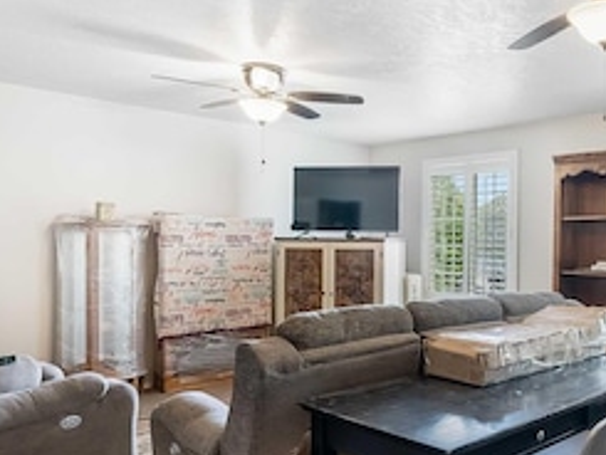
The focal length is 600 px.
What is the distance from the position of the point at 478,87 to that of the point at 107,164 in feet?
10.4

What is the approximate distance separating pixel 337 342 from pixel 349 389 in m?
0.17

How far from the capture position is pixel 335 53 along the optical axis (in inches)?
150

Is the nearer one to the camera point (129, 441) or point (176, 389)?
point (129, 441)

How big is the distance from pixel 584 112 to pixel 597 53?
1.59 metres

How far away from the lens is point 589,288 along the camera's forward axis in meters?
4.56

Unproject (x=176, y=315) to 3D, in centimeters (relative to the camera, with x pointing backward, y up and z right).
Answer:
(-547, -74, -92)

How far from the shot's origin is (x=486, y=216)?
5652mm

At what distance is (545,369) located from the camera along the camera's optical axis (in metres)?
2.21

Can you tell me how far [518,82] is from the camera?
3979mm

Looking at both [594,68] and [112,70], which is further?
[112,70]

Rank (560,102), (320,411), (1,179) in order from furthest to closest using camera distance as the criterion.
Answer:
(1,179) > (560,102) > (320,411)

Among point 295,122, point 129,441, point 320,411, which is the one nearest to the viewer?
point 320,411

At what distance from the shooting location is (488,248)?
5615 millimetres

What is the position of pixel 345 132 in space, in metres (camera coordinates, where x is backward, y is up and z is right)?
(-6.36, 0.97, 0.51)

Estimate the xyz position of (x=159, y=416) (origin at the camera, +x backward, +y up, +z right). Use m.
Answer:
(-2.77, -0.79, -0.53)

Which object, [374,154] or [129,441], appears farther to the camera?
[374,154]

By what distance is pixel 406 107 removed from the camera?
503 centimetres

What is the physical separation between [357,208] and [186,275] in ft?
5.24

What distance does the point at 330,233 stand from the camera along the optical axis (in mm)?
6239

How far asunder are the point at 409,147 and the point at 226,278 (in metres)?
2.39

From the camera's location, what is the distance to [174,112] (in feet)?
19.5

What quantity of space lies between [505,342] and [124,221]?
4.00m
